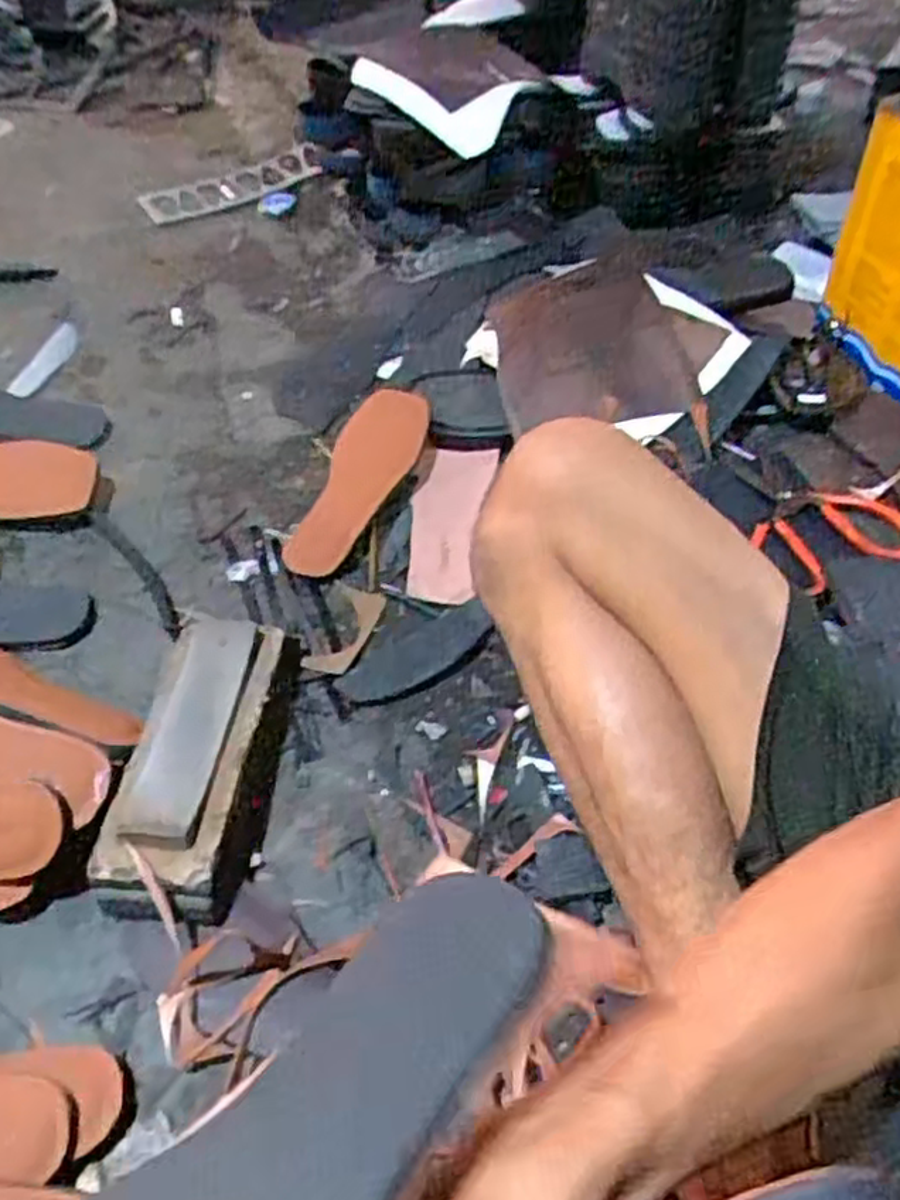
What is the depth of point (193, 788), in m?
0.670
